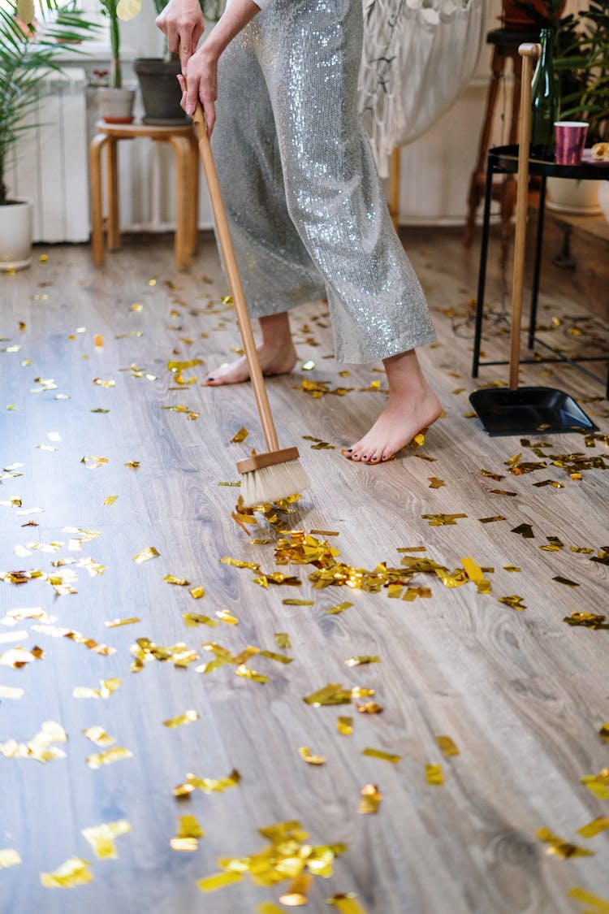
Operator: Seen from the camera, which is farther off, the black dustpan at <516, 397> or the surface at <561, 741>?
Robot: black dustpan at <516, 397>
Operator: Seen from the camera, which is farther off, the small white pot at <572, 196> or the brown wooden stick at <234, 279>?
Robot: small white pot
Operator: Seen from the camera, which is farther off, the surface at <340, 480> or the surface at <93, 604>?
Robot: surface at <340, 480>
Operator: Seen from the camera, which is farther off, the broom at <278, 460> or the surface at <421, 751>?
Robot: broom at <278, 460>
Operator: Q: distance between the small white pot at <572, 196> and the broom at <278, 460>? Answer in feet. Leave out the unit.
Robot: 6.6
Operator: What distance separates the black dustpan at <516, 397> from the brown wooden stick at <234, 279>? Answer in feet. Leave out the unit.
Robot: 3.1
